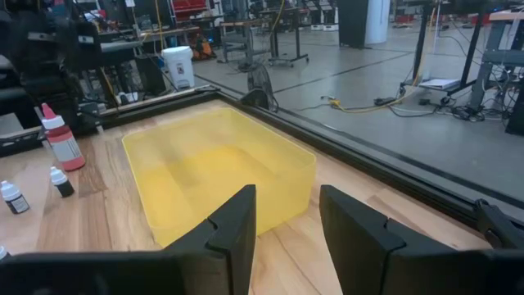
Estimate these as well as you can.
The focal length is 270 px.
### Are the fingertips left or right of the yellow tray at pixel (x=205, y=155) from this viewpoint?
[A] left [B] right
B

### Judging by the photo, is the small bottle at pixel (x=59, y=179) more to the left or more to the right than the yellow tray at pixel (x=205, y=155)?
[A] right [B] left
B

